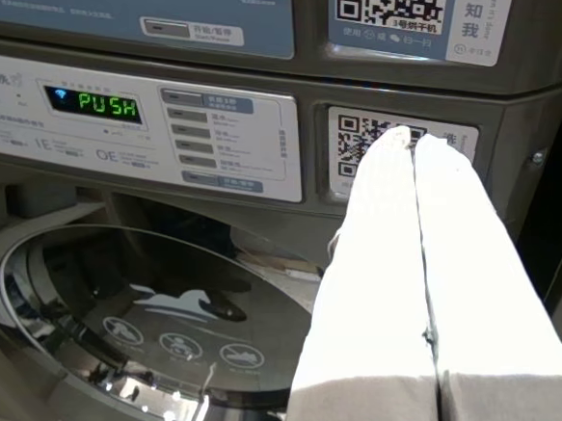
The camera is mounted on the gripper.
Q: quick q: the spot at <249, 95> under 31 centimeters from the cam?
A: No
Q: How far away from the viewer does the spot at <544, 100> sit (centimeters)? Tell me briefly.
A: The camera sees the spot at <544, 100> at a depth of 37.6 centimeters.
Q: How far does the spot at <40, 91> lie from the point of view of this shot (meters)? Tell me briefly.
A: The spot at <40, 91> appears at a camera distance of 0.458 meters.
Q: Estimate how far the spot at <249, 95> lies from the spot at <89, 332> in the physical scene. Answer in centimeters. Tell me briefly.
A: The estimated distance from the spot at <249, 95> to the spot at <89, 332> is 51.5 centimeters.
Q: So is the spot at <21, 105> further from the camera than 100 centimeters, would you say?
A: No
